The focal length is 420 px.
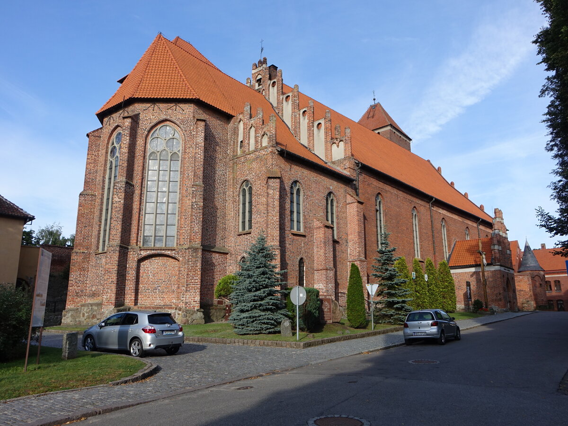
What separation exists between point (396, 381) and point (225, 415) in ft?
12.5

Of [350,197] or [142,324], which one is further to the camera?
[350,197]

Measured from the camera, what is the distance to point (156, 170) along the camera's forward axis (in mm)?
21266

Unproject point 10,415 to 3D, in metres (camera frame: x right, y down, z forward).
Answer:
(-3.94, 2.91, 6.09)

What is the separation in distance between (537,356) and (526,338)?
5375 mm

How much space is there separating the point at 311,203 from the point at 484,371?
47.8 ft

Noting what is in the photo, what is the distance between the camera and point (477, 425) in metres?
5.34

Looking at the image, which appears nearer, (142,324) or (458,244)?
(142,324)

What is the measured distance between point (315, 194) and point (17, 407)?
18453 millimetres

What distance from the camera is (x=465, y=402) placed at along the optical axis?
651cm

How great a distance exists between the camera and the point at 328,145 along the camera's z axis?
2645 centimetres

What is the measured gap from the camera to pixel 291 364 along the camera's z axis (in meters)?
10.8

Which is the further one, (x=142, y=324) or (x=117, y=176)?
(x=117, y=176)

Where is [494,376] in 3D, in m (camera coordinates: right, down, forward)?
(4.39, 3.41, 8.81)

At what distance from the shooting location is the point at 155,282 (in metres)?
19.8

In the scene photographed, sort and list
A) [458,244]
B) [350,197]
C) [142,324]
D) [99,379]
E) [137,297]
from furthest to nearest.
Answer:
[458,244] > [350,197] > [137,297] > [142,324] > [99,379]

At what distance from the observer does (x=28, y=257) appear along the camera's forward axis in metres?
24.5

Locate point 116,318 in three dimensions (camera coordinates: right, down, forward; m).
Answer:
(-5.12, 3.22, 12.95)

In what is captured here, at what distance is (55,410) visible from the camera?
20.9ft

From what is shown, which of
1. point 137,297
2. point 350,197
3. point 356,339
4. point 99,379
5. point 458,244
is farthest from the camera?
point 458,244

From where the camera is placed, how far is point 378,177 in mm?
29062

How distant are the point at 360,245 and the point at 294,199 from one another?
5.26 metres

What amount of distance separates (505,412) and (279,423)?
3195 millimetres
